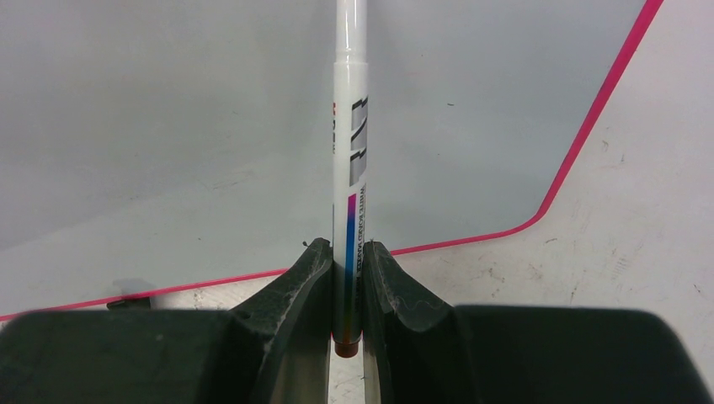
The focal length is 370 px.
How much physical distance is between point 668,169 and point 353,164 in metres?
0.279

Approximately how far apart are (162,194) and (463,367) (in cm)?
17.2

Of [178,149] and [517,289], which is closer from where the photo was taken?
[178,149]

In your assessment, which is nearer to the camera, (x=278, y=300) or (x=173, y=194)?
(x=278, y=300)

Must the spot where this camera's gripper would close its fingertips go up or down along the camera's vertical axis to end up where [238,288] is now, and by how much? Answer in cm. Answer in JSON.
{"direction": "down", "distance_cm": 4.7}

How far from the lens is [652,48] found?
0.274 meters

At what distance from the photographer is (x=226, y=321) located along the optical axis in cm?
3.3

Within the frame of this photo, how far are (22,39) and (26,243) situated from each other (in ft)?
0.432

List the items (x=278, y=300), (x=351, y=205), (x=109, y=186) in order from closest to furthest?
(x=278, y=300), (x=351, y=205), (x=109, y=186)

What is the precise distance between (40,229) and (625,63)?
0.271 meters

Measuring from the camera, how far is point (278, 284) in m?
0.093

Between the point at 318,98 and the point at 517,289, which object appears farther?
the point at 517,289

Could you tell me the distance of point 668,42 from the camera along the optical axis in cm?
27.4

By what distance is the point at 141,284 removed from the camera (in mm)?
243

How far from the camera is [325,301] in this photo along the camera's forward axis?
9.8 centimetres

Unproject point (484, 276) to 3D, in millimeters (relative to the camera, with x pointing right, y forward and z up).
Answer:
(95, 265, -55)

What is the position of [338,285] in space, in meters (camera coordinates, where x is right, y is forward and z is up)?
(-0.005, 0.118, -0.027)

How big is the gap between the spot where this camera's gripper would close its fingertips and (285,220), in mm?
64

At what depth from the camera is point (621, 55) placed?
0.444ft

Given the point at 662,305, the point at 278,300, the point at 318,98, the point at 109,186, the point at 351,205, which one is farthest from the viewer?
the point at 662,305

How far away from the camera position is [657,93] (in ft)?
0.888

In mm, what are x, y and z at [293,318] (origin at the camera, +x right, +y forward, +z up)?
(-11, 68, -22)

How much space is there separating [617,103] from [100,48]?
0.321 m

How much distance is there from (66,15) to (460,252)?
247mm

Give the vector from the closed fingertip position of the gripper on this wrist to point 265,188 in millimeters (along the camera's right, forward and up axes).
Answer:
(-40, 28, 24)

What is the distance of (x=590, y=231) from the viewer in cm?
26.4

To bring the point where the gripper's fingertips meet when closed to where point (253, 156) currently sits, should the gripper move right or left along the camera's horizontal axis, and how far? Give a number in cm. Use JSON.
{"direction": "left", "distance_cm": 4.1}
